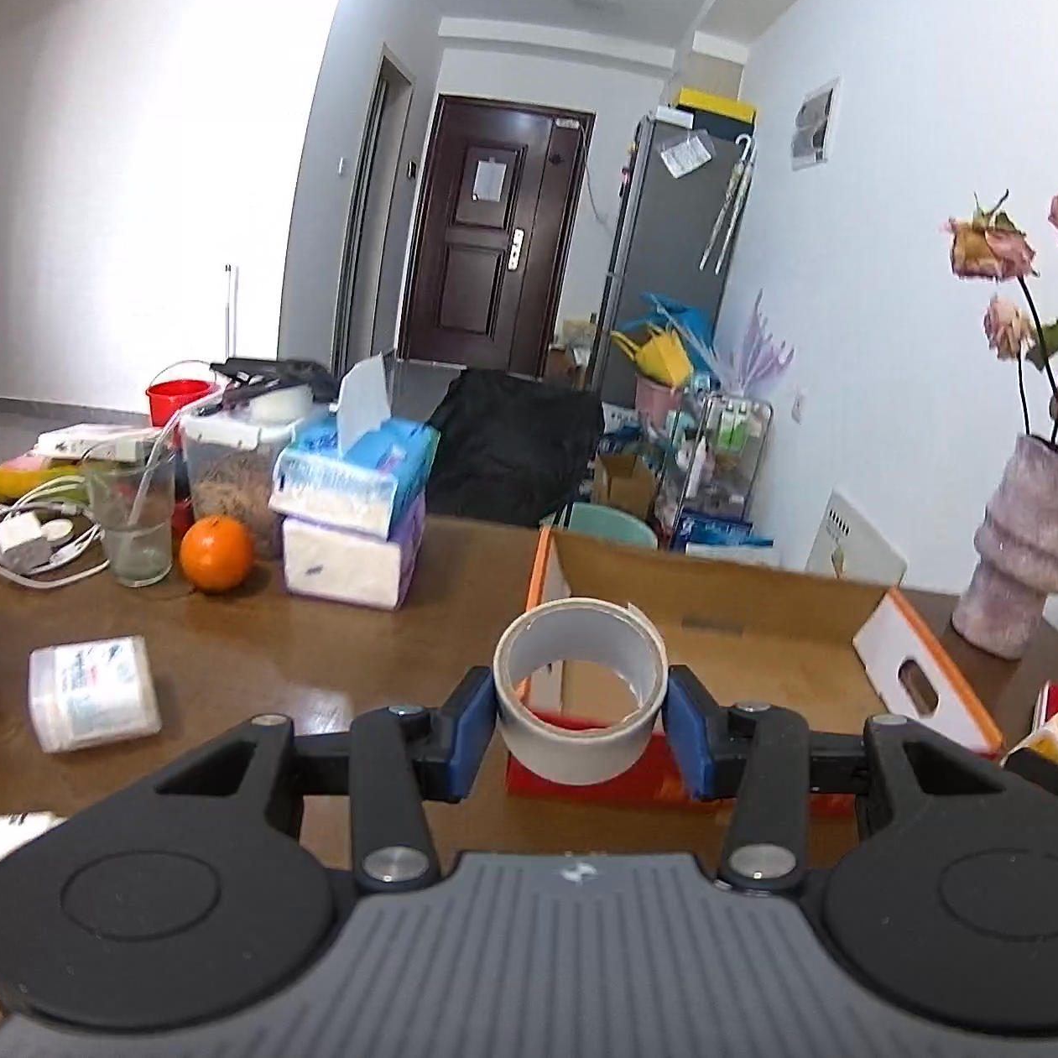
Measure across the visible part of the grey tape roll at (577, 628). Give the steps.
Actual size ≈ 4.6 cm
Opposite edges: (580, 597), (580, 784)
Apparent size = 784 - 597 = 187 px
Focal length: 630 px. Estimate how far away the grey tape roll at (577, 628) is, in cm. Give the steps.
Depth = focal length × actual size / apparent size = 630 × 4.6 / 187 = 15.5 cm
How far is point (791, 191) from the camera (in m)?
2.101
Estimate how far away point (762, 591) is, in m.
0.537
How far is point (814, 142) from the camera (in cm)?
183.1
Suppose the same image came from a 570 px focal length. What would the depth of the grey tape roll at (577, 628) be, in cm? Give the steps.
Depth = focal length × actual size / apparent size = 570 × 4.6 / 187 = 14.0 cm
